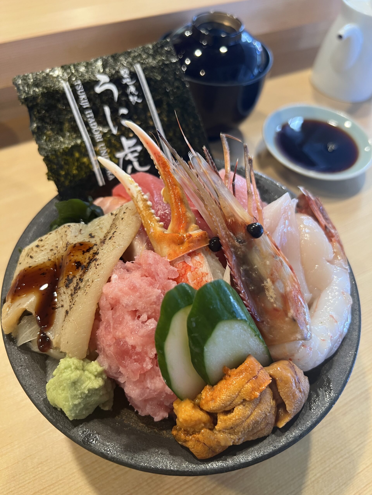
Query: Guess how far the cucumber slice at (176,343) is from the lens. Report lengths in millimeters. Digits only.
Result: 210
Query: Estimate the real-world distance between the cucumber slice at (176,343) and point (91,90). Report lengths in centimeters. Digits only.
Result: 18.0
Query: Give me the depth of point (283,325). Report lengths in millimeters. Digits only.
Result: 237
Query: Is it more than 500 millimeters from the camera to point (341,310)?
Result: no
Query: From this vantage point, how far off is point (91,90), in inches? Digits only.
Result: 11.9
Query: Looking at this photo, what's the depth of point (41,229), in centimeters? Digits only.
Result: 29.3
